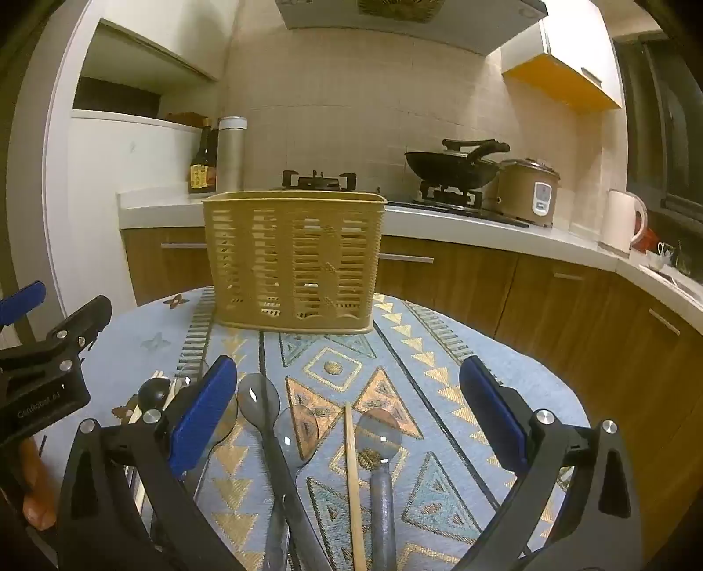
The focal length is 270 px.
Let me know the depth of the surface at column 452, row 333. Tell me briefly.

Its depth is about 30.8 cm.

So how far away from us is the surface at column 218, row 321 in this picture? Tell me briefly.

Looks like 29.8 cm.

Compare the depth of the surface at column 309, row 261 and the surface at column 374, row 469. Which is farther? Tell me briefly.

The surface at column 309, row 261 lies farther out.

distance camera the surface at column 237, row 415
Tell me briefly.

Depth: 18.3 cm.

